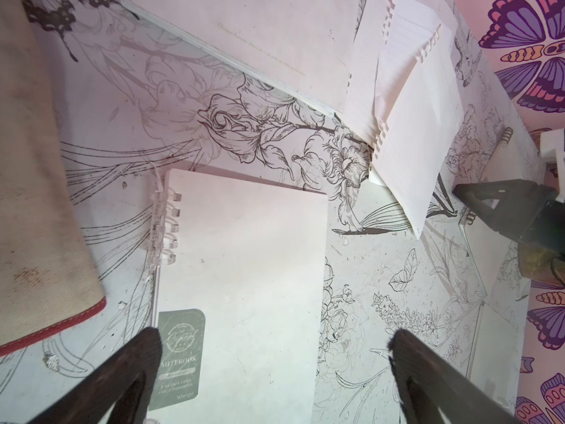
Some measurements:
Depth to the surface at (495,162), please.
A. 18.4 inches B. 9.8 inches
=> A.
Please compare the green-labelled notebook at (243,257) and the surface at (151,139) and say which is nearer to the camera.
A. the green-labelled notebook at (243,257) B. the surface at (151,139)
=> B.
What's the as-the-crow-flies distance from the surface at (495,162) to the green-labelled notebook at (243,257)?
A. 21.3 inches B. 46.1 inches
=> A.
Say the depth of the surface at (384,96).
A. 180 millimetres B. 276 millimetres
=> B.
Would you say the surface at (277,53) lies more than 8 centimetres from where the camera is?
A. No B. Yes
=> B.
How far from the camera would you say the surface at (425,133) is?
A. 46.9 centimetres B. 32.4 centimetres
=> B.
